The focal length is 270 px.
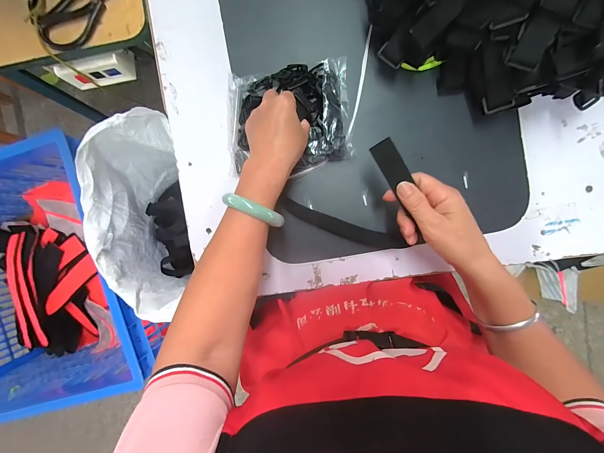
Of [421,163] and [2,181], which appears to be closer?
[421,163]

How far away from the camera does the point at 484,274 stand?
0.27m

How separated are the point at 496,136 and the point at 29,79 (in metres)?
0.81

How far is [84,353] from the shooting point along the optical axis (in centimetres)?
92.2

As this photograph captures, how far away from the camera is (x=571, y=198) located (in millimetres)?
359

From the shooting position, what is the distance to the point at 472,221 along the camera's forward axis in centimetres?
27.4

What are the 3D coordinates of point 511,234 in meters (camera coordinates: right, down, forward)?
(0.294, 0.011, 0.373)

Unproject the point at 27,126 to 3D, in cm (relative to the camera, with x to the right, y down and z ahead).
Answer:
(-122.1, -44.6, 118.3)

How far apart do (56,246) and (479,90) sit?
1230 millimetres

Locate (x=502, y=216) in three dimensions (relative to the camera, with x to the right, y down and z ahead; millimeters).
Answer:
(279, -14, 370)

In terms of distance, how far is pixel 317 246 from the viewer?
402 millimetres

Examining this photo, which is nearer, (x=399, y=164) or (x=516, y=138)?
(x=399, y=164)

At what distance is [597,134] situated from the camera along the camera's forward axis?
352 millimetres

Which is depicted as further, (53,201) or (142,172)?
(53,201)

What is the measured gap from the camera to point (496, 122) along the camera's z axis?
36.5cm

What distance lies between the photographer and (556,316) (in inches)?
40.41

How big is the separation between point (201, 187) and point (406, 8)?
356 mm

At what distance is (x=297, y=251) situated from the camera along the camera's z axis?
40.2cm

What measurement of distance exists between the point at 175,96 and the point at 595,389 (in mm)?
609

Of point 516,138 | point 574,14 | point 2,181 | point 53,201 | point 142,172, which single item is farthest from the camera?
point 53,201

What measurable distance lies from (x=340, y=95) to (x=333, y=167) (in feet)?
0.32

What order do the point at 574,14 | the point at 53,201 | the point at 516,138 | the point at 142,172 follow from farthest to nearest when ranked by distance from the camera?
the point at 53,201 > the point at 142,172 > the point at 516,138 > the point at 574,14

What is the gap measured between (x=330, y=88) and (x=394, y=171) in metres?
0.16
